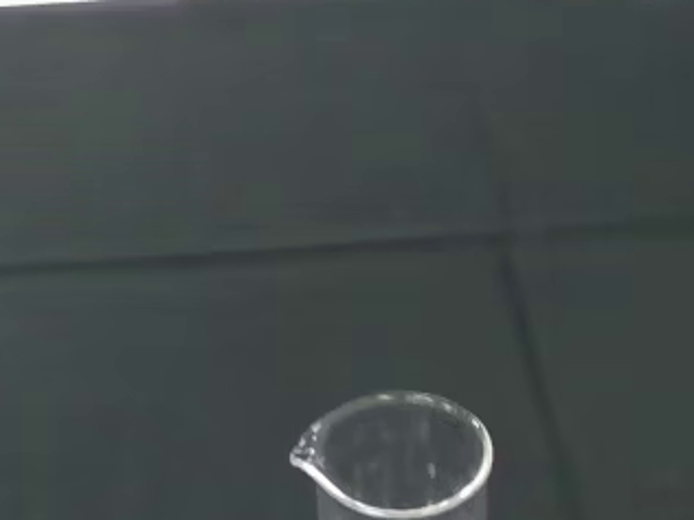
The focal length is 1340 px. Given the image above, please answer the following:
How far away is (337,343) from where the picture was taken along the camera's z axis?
0.69 metres

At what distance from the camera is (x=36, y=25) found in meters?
0.98

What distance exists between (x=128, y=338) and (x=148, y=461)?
9.3cm

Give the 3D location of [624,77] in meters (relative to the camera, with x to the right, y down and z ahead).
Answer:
(0.182, -0.119, 0.893)

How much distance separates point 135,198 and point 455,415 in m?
0.35

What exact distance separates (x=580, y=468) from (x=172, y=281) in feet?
0.83

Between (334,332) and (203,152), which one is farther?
(203,152)

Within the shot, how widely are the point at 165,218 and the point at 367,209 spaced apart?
0.384 ft

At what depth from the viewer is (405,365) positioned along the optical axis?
0.67m

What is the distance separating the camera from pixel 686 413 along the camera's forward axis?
63.4 cm

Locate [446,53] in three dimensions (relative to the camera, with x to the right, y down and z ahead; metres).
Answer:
(0.068, -0.141, 0.928)

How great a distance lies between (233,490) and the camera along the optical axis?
0.60 metres

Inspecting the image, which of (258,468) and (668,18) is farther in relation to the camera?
(668,18)

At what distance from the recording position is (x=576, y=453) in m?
0.61

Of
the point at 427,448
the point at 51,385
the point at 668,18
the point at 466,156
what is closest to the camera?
the point at 427,448

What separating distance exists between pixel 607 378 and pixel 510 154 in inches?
8.28

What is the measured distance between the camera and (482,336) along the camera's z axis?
68.5cm

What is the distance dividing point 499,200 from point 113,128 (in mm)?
255

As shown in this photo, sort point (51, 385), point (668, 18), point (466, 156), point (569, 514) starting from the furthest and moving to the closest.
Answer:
point (668, 18) > point (466, 156) > point (51, 385) > point (569, 514)

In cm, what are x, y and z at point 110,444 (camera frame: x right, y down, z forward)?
(-11.2, 8.7, 63.1)

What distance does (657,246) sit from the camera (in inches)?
29.23

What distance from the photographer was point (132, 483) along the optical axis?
24.00 inches

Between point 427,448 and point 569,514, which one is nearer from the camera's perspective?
point 427,448
